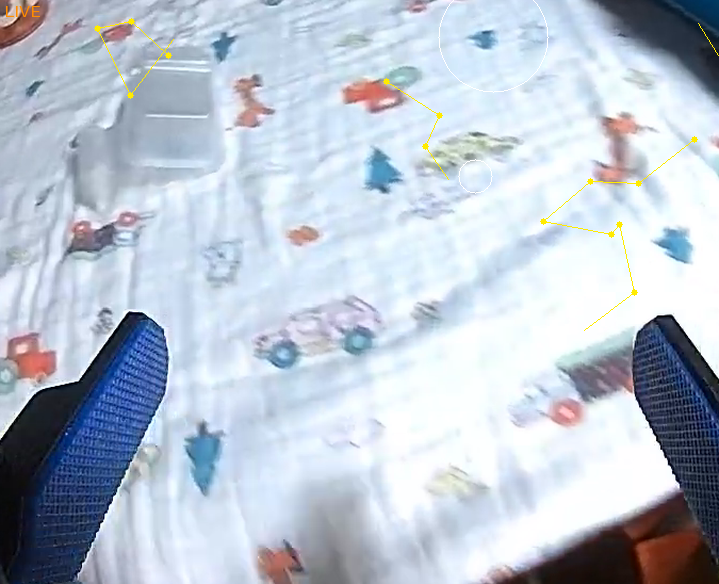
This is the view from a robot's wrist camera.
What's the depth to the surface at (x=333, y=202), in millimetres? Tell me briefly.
Roughly 322 mm from the viewpoint.
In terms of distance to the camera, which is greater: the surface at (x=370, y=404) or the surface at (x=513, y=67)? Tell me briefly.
My answer is the surface at (x=513, y=67).
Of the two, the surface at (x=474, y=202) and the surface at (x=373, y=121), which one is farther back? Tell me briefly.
Farther: the surface at (x=373, y=121)
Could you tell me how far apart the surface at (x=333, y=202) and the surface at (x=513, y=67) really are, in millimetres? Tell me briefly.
roughly 130 mm
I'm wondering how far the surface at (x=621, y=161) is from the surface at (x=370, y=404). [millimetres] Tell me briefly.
Approximately 163 mm.
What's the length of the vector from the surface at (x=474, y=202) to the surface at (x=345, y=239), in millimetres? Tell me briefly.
Around 63 mm, point to point.
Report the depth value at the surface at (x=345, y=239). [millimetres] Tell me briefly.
About 307 mm from the camera.
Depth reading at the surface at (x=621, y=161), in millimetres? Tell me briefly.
Looks like 291 mm.
